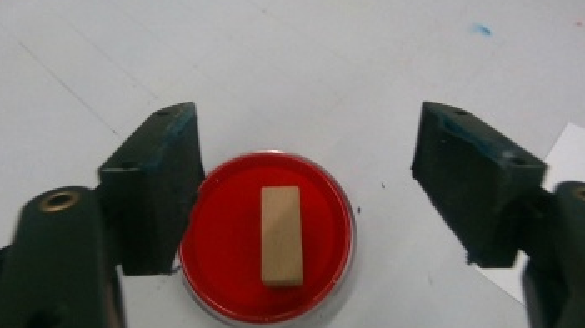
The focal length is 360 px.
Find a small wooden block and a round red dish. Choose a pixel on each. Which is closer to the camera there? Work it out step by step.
Small wooden block: at (282, 233), depth ~ 13.4 cm
Round red dish: at (229, 243), depth ~ 15.7 cm
Depths: 13.4 < 15.7
Closer to the camera: small wooden block
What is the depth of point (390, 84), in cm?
20.7
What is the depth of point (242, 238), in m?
0.158
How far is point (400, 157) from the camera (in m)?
0.187
